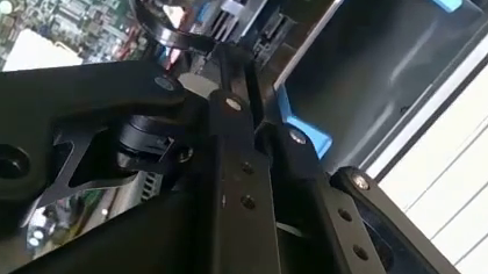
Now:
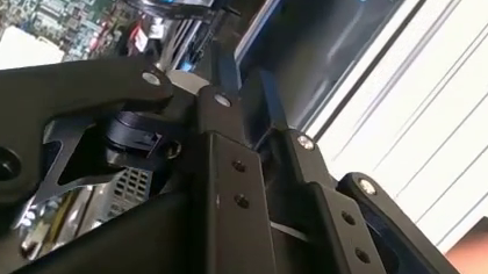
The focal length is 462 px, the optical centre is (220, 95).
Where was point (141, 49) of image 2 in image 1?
[172, 59]
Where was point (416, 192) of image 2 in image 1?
[464, 228]
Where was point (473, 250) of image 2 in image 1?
out of view
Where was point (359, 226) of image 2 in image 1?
on the gripper
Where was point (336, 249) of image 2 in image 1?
on the gripper
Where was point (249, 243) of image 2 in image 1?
on the gripper
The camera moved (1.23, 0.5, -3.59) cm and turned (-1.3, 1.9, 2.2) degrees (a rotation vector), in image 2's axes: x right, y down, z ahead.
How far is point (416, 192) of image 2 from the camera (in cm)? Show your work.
Same point in image 1: (464, 228)
Lens distortion: small
Corrected for the turn = (464, 228) rotated by (1.3, -1.9, -2.2) degrees = (448, 206)
Disparity in x = 448 - 416 = 32 px
Pixels from centre = 448 - 220 = 228 px
Depth = (focal length × move right - pixels from centre × move ahead) / disparity = (462 × 1.23 - 228 × (-3.59)) / 32 = (568.26 - (-818.52)) / 32 = 1386.78 / 32 = 43.3 cm
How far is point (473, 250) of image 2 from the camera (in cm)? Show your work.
Same point in image 1: out of view, so can't triangulate
Depth ≈ 55.5 cm
